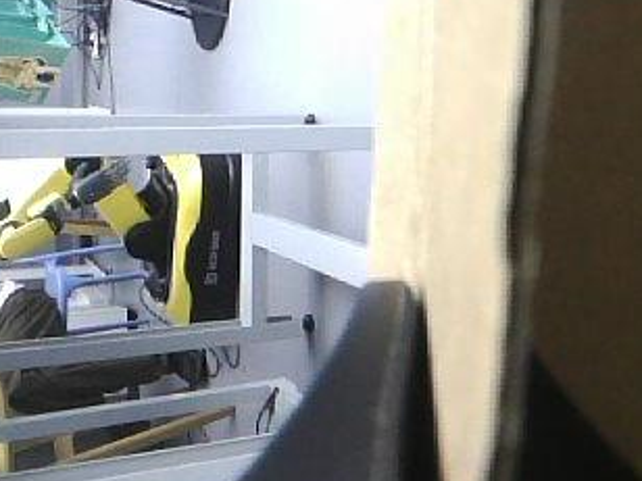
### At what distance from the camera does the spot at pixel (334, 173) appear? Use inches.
101.2 inches

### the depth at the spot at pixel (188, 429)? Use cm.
287.8 centimetres

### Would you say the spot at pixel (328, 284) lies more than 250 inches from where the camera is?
no

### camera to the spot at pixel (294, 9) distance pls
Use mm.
2780 millimetres

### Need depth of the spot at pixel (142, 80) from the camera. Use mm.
4163 millimetres

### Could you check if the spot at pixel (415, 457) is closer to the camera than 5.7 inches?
yes

